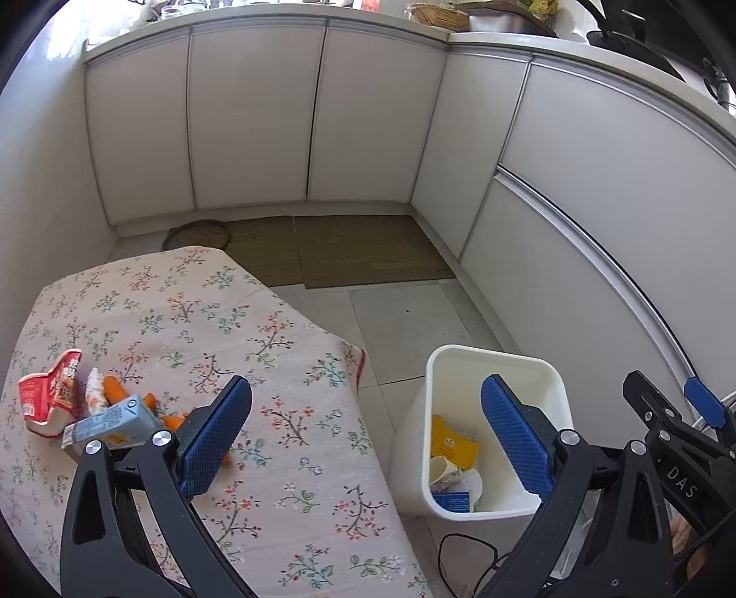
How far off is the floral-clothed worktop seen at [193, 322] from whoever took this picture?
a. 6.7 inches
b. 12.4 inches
b. 12.4 inches
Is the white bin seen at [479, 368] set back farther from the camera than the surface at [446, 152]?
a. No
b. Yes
a. No
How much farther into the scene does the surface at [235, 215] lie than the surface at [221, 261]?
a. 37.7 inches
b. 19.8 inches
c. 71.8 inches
b. 19.8 inches
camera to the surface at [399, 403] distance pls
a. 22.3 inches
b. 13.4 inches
a. 22.3 inches
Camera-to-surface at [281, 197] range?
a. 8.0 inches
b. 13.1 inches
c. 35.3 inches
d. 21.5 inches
c. 35.3 inches
